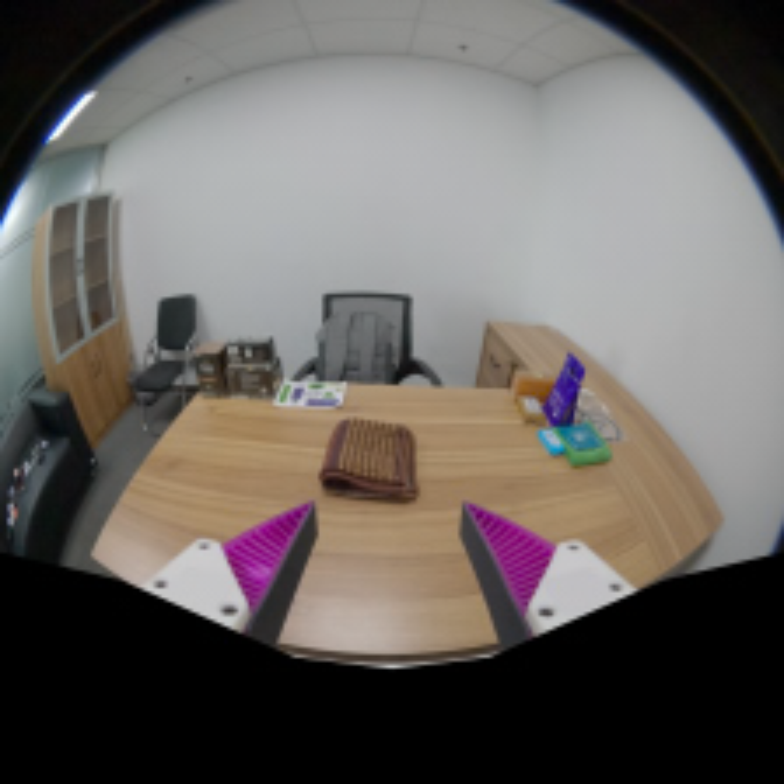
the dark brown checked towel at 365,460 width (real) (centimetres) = 17.4
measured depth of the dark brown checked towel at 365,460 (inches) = 22.6
